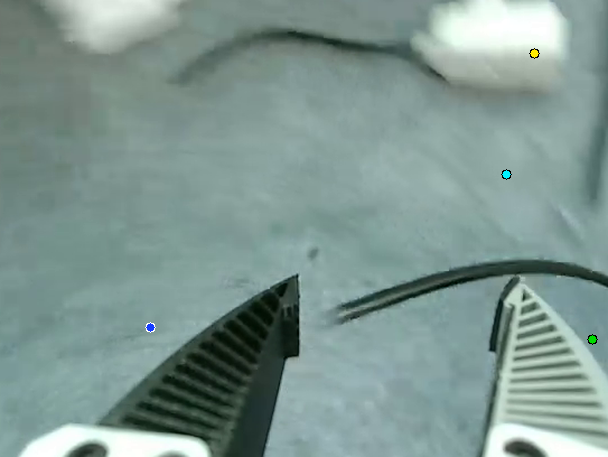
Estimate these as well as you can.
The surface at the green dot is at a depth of 22.1 cm.
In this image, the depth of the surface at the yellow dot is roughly 22.5 cm.
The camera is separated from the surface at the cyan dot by 22.9 cm.
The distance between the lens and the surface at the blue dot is 25.6 cm.
